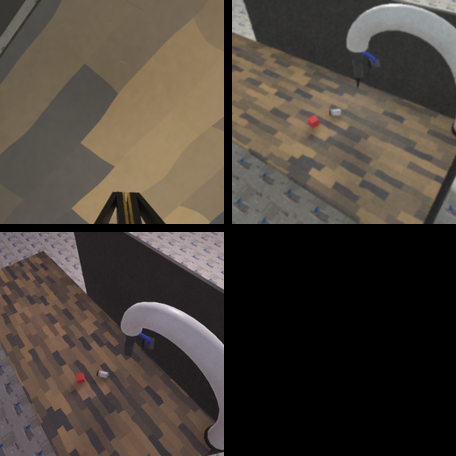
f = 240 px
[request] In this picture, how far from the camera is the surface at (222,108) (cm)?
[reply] 15.0 centimeters
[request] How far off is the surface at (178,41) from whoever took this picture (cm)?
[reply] 13.7 centimeters
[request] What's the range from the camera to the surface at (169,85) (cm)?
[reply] 14.4 centimeters
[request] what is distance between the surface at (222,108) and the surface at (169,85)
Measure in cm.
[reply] 3.6 centimeters
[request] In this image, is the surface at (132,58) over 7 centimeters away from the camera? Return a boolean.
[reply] True
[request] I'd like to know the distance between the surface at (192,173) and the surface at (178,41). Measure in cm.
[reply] 8.8 centimeters
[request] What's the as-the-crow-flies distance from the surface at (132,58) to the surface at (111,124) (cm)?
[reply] 4.3 centimeters
